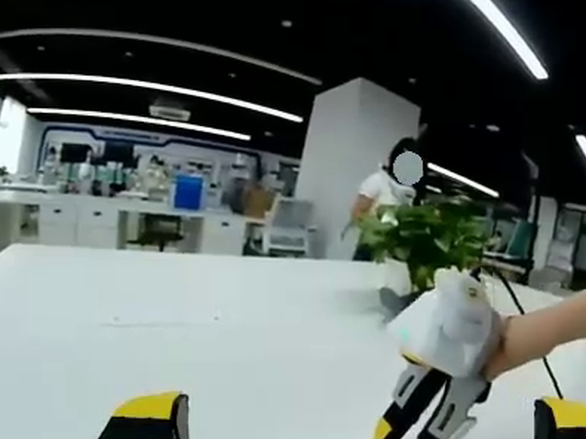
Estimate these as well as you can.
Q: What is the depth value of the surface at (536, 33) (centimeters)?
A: approx. 144.9 centimeters
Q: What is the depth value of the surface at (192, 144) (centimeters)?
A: approx. 531.2 centimeters
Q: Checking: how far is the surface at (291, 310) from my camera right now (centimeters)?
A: approx. 68.7 centimeters
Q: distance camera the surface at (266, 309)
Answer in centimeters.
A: approx. 67.4 centimeters
